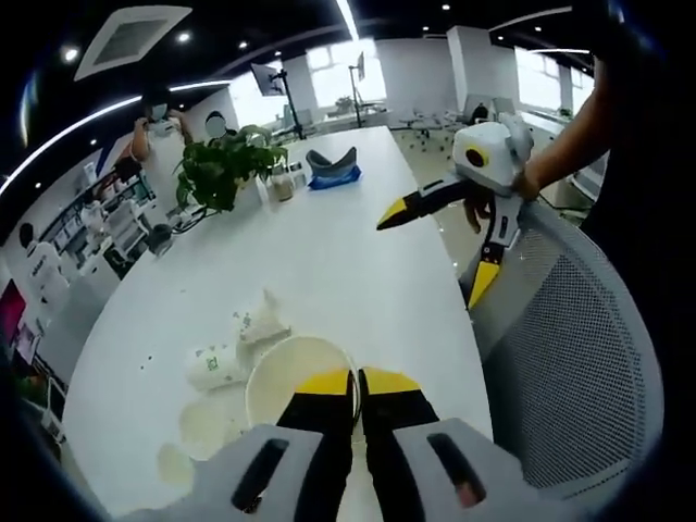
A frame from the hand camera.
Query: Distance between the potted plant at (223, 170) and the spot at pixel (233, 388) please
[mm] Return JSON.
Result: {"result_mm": 557}
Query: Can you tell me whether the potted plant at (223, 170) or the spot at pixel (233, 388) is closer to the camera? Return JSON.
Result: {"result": "spot at pixel (233, 388)"}
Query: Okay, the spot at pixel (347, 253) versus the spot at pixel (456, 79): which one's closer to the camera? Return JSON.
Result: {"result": "spot at pixel (347, 253)"}
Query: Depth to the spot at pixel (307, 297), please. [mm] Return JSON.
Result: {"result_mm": 386}
